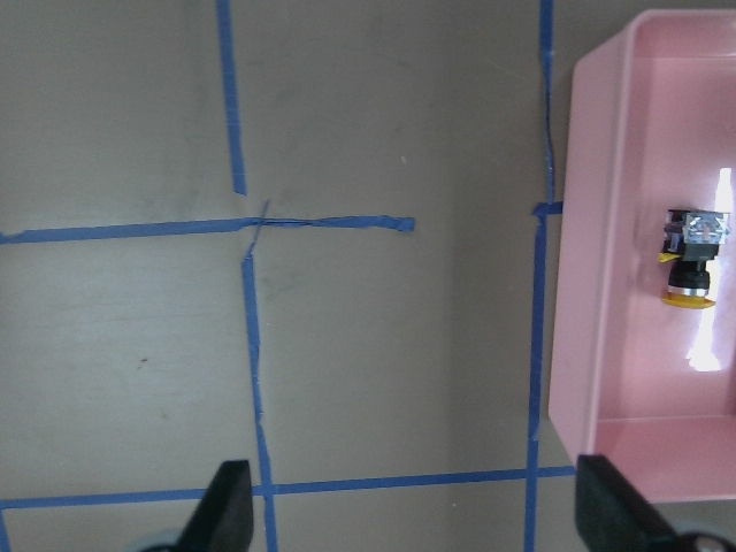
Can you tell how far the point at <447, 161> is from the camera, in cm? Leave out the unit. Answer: 41.1
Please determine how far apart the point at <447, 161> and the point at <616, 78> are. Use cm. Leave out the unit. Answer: 13.2
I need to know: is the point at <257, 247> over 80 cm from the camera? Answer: No.
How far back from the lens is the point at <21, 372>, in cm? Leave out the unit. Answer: 44.2
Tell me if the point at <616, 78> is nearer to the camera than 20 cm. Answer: No.
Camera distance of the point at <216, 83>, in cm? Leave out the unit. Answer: 39.5
